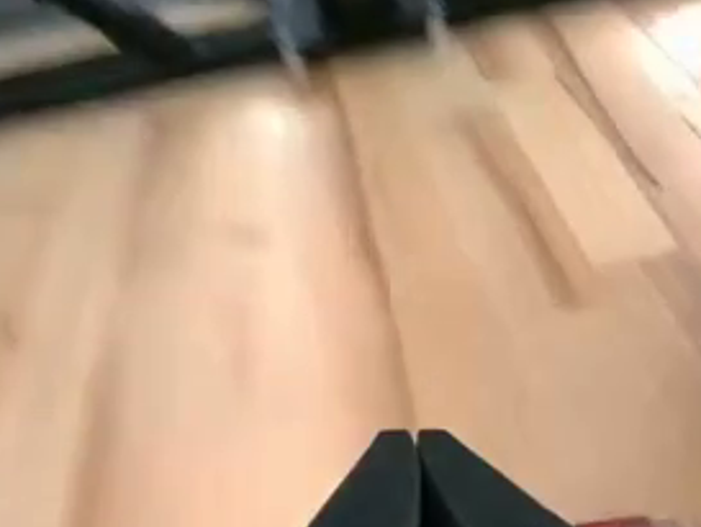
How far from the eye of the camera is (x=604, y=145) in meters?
0.47

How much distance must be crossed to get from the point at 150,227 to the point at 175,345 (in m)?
0.11

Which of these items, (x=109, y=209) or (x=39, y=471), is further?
(x=109, y=209)

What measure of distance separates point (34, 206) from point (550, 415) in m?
0.35

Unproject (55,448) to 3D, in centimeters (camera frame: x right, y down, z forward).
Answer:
(-12.5, 7.8, 34.6)

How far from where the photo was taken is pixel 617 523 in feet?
0.89

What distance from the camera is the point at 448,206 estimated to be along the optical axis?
442 mm

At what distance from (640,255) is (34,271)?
0.32m

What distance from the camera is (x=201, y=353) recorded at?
14.97 inches

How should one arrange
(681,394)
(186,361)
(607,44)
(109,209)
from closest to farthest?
(681,394)
(186,361)
(109,209)
(607,44)

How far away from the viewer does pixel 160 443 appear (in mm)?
339

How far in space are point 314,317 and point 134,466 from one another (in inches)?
4.20

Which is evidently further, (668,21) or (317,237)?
(668,21)

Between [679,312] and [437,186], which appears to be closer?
[679,312]

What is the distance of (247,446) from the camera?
33.0 centimetres

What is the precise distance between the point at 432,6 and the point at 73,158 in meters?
0.27

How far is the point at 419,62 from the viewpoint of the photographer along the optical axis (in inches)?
23.35

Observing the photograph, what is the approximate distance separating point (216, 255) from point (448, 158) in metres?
0.14

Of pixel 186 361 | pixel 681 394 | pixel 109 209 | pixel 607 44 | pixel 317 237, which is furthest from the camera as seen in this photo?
pixel 607 44

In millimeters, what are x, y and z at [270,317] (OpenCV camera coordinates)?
(-38, 26, 393)

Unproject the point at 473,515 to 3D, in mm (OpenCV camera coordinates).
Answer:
(12, 24, 79)

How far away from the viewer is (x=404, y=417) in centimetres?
33.0

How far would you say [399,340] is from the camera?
0.37 m
